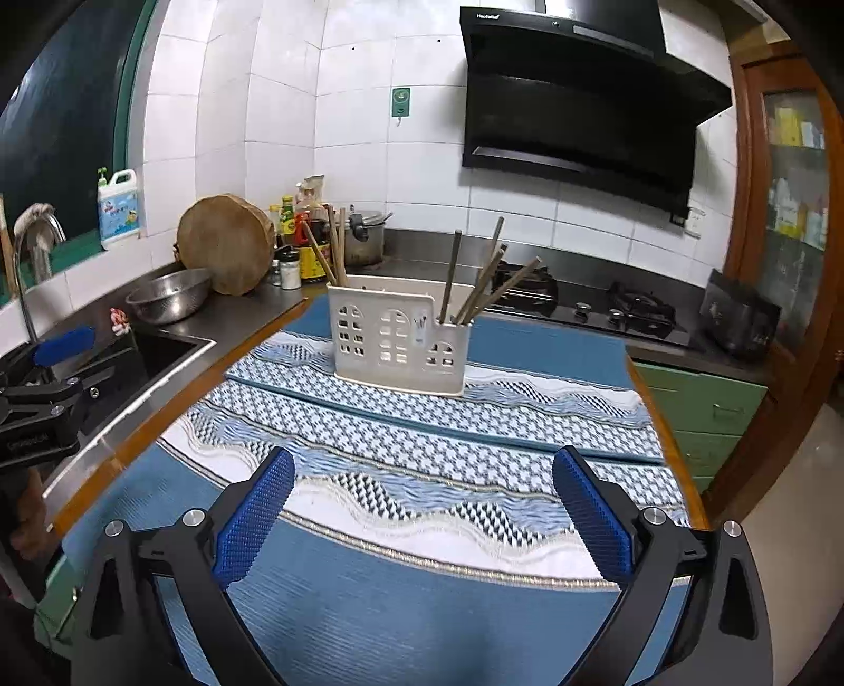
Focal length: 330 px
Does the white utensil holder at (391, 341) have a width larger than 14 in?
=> no
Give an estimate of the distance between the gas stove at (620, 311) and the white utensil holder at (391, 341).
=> Roughly 29.2 in.
